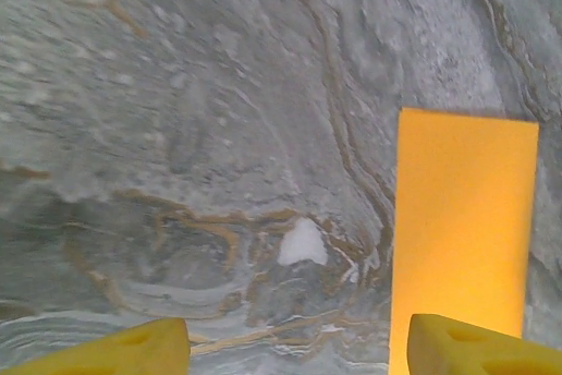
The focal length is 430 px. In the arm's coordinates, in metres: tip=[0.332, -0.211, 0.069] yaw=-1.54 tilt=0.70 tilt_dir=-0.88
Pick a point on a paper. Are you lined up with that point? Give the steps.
Paper: pixel (465, 210)
Where the gripper would land, going straight down: (203, 281)
Gap right in the image ≈ 0.133 m
Gap up in the image ≈ 0.014 m
Image right, in the arm's axes = (cos(yaw), sin(yaw)) = (cos(-1.54), sin(-1.54)) = (0.031, -1.000)
Image up, in the arm's axes = (-sin(yaw), cos(yaw)) = (1.000, 0.031)
Move = gap right · image right + gap up · image up = 0.133 · (0.031, -1.000) + 0.014 · (1.000, 0.031) = (0.018, -0.133) m
New position = tip + move = (0.332, -0.211) + (0.018, -0.133) = (0.350, -0.344) m
Distance to move = √(0.018² + (-0.133)²) = 0.134 m
Lined up (within 0.02 m)? 0.134 ≥ 0.02, so no
